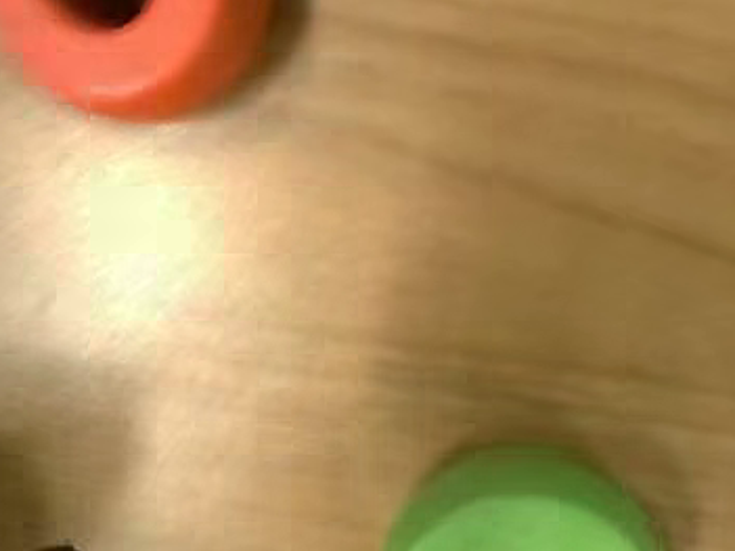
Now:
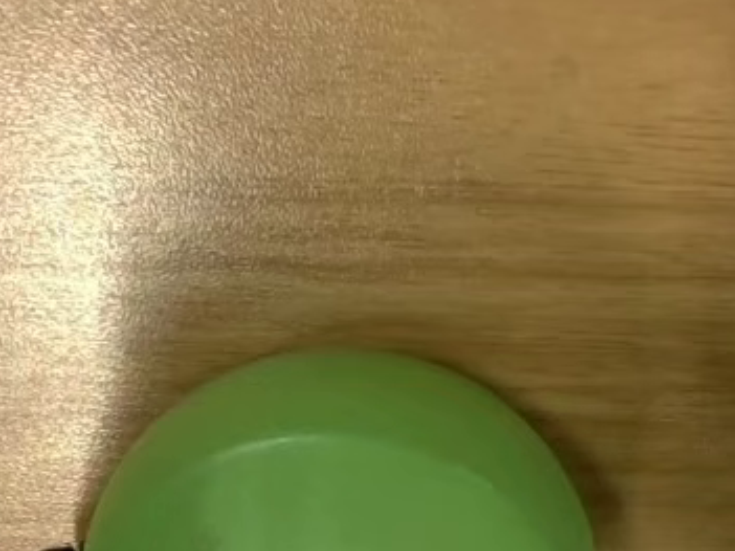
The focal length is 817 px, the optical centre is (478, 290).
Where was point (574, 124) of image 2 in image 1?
[679, 341]
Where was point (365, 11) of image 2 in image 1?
[573, 270]
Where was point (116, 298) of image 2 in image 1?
[408, 406]
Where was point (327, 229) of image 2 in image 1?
[534, 382]
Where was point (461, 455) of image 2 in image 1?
[605, 518]
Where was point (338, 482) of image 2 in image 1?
[540, 524]
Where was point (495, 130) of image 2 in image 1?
[635, 339]
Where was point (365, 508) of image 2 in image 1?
[552, 540]
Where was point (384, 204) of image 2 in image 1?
[567, 372]
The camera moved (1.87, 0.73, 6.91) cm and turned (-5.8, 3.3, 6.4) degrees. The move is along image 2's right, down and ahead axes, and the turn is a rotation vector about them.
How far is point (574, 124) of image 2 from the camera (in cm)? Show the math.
Same point in image 1: (679, 341)
Lens distortion: small
Without the rotation = (679, 341) rotated by (5.8, -3.3, -6.4) degrees = (630, 238)
Shift in y = 238 - 124 = 114 px
Pixels from centre = 238 - 290 = -52 px
Depth = (focal length * move down - pixels from centre * move ahead) / shift = (817 * 0.73 - (-52) * 6.91) / 114 = (596.41 - (-359.32)) / 114 = 955.73 / 114 = 8.4 cm
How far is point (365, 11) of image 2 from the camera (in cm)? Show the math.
Same point in image 1: (573, 270)
Lens distortion: small
Without the rotation = (573, 270) rotated by (5.8, -3.3, -6.4) degrees = (519, 179)
Shift in y = 179 - 11 = 168 px
Pixels from centre = 179 - 290 = -111 px
Depth = (focal length * move down - pixels from centre * move ahead) / shift = (817 * 0.73 - (-111) * 6.91) / 168 = (596.41 - (-767.01)) / 168 = 1363.42 / 168 = 8.1 cm
